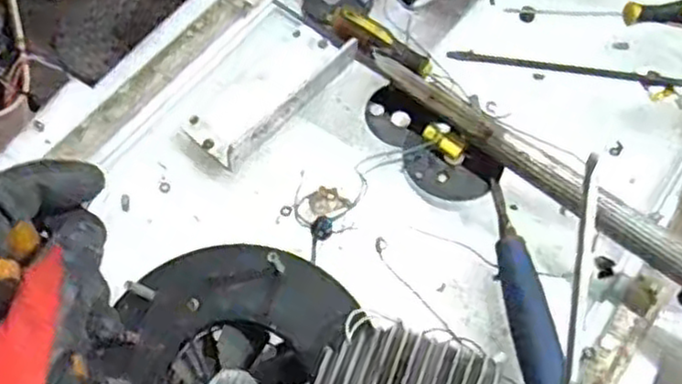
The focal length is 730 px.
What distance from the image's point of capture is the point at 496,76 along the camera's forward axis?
567mm

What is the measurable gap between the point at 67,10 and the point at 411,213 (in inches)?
24.73

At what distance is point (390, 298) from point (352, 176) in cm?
9.1

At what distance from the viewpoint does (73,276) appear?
28.4 centimetres

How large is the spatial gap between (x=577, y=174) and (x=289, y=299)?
214mm

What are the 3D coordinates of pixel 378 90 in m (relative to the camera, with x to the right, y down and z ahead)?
(0.027, -0.076, 0.549)

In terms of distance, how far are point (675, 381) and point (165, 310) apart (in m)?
0.429

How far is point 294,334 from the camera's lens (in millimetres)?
417

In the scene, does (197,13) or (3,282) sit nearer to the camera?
(3,282)

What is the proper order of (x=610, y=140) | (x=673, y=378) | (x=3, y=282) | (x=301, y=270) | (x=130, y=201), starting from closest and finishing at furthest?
1. (x=3, y=282)
2. (x=301, y=270)
3. (x=130, y=201)
4. (x=610, y=140)
5. (x=673, y=378)

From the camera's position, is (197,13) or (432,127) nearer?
(432,127)

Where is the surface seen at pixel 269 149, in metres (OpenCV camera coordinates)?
(-0.052, -0.030, 0.518)

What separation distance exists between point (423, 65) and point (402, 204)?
11.4 centimetres

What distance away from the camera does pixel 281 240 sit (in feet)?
1.619

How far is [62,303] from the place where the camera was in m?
0.276

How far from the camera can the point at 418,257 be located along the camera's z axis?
491 mm

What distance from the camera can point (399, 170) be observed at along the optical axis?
0.518 metres

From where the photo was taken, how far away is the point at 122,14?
89.6cm

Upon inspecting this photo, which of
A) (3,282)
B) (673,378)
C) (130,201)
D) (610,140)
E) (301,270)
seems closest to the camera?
(3,282)

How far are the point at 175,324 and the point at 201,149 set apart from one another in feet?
0.486

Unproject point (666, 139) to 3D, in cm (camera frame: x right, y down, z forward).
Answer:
(24.9, -4.0, 56.4)

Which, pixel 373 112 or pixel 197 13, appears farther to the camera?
pixel 197 13

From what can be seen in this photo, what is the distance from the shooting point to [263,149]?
0.518 meters
